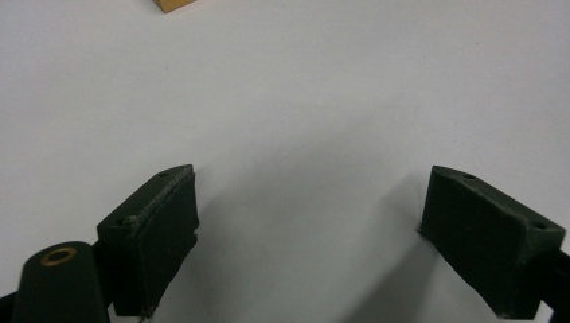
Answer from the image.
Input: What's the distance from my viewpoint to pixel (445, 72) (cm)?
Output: approximately 14.2 centimetres
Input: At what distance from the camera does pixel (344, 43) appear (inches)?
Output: approximately 5.9 inches
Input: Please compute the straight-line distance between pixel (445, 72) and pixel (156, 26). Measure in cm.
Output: approximately 15.1 centimetres
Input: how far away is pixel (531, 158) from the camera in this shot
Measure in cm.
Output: approximately 12.0 centimetres
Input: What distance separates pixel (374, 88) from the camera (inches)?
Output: approximately 5.4 inches
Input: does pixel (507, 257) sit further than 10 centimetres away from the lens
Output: nope
